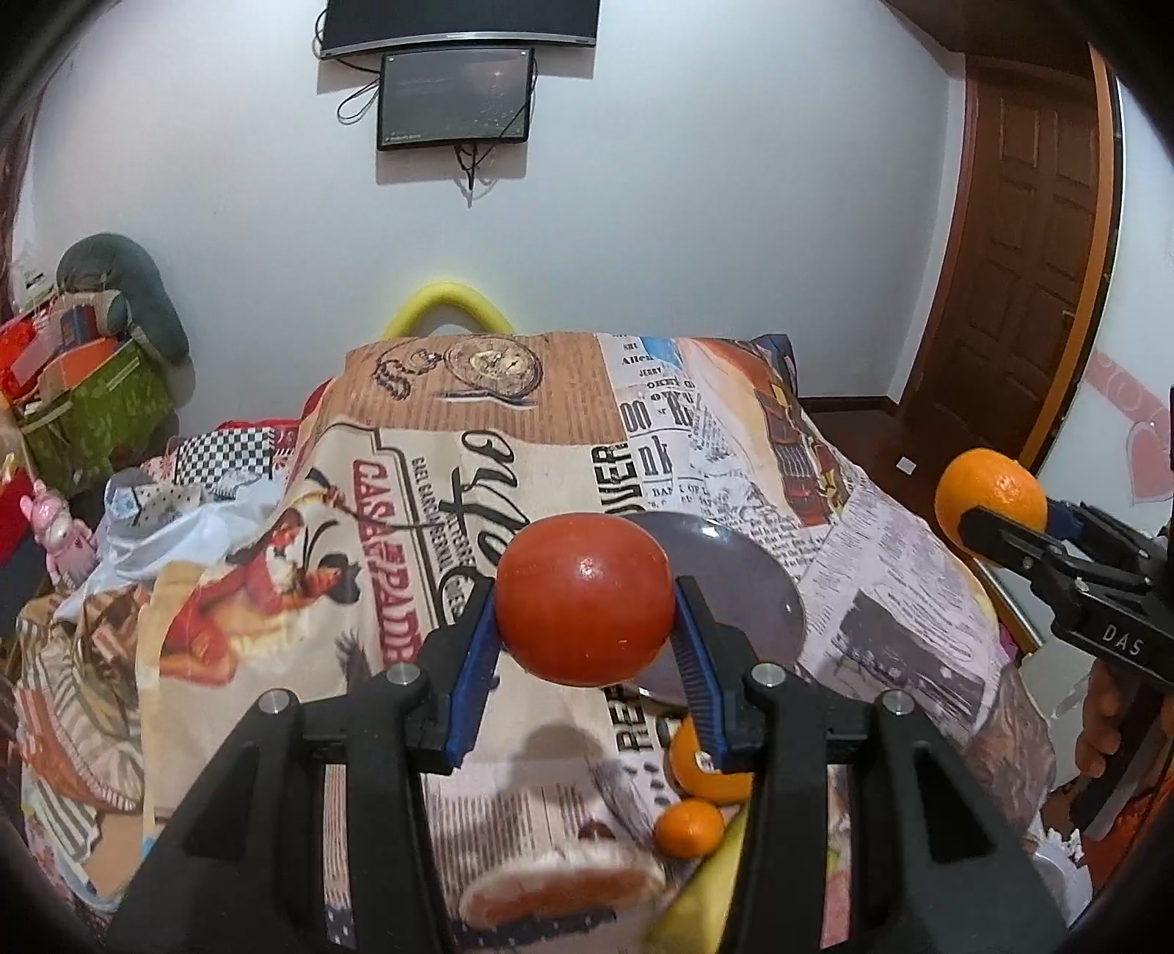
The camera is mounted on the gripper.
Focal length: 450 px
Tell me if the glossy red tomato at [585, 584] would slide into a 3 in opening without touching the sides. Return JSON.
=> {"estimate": true}
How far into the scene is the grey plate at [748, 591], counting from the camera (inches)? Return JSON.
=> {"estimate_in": 13.5}
